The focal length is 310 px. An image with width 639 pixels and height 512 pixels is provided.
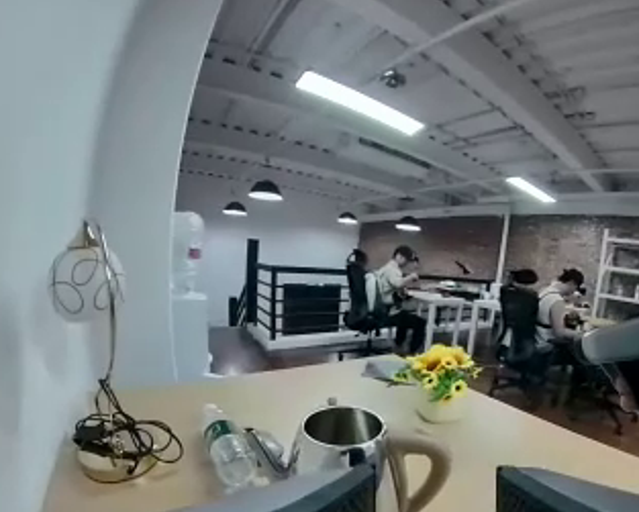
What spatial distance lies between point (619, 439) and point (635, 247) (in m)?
3.352

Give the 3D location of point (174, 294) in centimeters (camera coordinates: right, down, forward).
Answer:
(-82.5, 19.2, 179.8)

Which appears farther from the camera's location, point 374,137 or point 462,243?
point 462,243

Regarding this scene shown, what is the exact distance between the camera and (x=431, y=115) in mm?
3577

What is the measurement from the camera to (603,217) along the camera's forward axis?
3.516m

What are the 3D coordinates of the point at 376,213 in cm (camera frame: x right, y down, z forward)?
(105.3, -83.5, 593.7)

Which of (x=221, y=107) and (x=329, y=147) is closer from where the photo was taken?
(x=221, y=107)

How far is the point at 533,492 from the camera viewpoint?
5.0 cm

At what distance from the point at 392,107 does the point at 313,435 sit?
9.117ft

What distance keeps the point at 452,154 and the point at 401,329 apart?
270.8 centimetres

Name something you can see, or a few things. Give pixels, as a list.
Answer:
- teapot (356, 445)

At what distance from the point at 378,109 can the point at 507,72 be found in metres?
1.112

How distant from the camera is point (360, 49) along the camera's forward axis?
2602mm

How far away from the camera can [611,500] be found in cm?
3.4

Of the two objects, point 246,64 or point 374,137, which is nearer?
point 246,64

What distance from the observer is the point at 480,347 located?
3578mm

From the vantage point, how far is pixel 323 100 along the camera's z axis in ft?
11.306

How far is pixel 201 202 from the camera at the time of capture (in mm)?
6004
